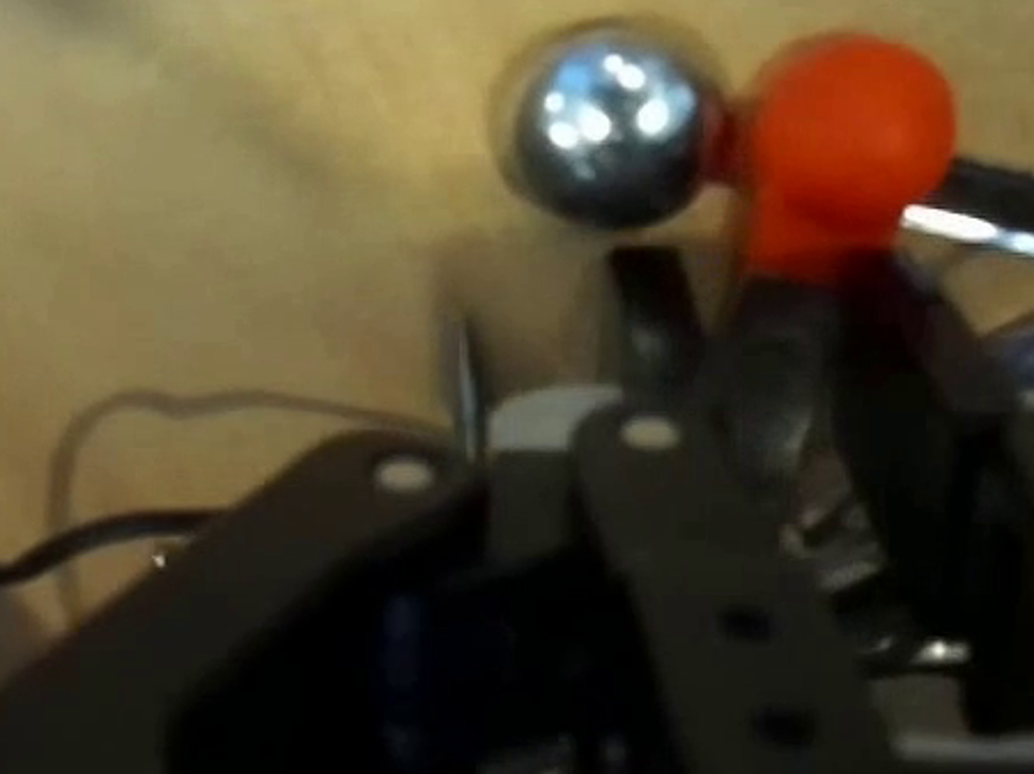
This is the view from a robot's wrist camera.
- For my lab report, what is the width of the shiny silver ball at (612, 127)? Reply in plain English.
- In reality, the shiny silver ball at (612, 127) is 2.1 centimetres wide.
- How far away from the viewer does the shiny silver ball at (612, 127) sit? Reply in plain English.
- The picture puts the shiny silver ball at (612, 127) at a depth of 16.2 centimetres.
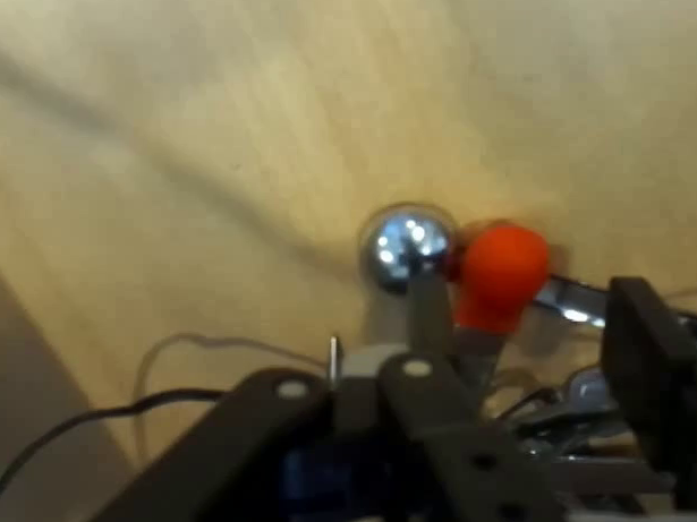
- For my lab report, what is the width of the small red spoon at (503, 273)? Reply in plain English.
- In reality, the small red spoon at (503, 273) is 1.7 centimetres wide.
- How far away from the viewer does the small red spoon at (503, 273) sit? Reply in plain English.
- The picture puts the small red spoon at (503, 273) at a depth of 17.7 centimetres.
